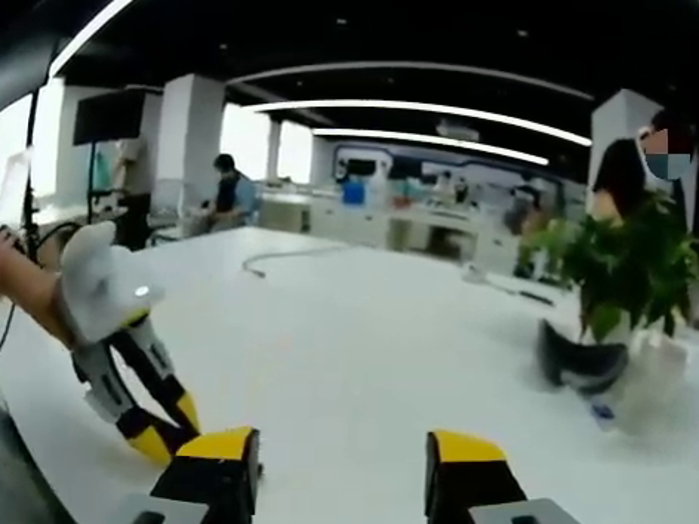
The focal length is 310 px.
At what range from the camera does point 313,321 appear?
21.12 inches

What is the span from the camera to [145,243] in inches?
89.55

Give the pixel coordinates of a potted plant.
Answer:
(618, 277)

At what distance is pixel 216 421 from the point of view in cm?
27.5

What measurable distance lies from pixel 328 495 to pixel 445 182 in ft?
14.512

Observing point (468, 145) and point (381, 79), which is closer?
point (381, 79)

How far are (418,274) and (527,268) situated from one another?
5.880 ft

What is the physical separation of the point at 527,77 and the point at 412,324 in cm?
320.9

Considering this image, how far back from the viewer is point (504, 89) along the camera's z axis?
2.985m

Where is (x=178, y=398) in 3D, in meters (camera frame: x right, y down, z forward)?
(-0.155, 0.123, 0.234)

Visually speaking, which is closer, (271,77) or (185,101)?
(185,101)

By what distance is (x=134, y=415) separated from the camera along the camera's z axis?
0.612ft

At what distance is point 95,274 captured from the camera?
155mm

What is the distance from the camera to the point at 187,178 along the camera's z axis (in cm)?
342.0

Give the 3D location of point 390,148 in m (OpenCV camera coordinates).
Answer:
(0.637, -1.760, 4.628)

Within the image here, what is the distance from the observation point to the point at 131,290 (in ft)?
0.565

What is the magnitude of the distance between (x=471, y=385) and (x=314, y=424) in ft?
0.753
